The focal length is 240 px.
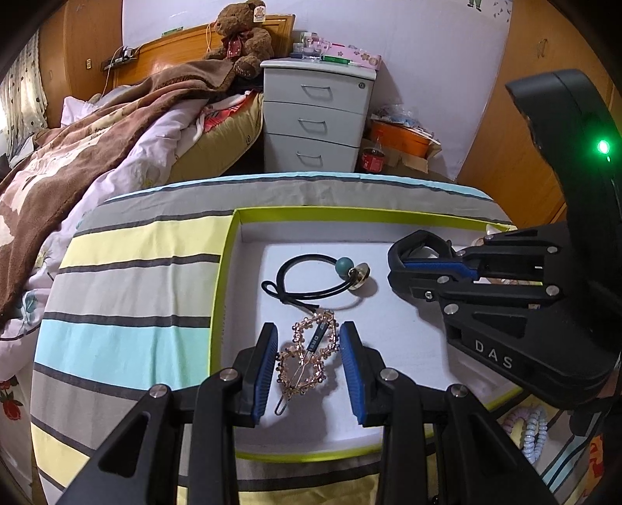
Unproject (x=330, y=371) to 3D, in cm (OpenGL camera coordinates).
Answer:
(1.3, -6.1, -13.0)

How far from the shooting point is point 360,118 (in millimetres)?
717

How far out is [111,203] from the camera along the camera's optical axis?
0.682 ft

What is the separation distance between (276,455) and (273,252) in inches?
5.39

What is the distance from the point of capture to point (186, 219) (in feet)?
0.643

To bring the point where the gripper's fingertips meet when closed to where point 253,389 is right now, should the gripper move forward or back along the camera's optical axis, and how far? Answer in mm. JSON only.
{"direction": "back", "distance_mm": 57}

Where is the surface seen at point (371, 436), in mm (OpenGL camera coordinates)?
(36, -95, -106)

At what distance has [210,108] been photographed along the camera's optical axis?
24.93 inches

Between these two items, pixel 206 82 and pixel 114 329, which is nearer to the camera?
pixel 114 329

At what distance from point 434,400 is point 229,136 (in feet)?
2.736

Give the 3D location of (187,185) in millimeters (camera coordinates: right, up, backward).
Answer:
(-131, 90, -228)

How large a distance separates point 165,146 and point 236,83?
54.7 centimetres

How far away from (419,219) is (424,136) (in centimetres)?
102.4

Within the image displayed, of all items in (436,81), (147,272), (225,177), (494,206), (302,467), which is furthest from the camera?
(436,81)

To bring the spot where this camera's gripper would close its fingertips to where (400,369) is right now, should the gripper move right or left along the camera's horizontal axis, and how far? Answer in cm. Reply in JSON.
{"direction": "right", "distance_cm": 5.9}

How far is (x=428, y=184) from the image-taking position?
0.271 metres

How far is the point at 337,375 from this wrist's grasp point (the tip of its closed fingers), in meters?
0.033

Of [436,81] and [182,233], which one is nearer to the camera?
[182,233]

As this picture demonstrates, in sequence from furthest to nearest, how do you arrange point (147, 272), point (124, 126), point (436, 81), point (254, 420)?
point (436, 81)
point (124, 126)
point (147, 272)
point (254, 420)

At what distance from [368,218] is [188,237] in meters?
0.147

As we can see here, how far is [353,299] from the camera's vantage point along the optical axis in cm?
16.0

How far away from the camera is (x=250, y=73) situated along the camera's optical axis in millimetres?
672

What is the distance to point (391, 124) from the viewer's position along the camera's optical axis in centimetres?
92.6

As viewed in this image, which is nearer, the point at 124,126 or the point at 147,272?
the point at 147,272

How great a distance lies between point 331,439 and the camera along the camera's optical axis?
0.106 m

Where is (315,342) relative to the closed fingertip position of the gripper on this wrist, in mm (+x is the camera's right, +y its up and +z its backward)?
(5, -6, 5)

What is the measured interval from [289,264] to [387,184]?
16.6 cm
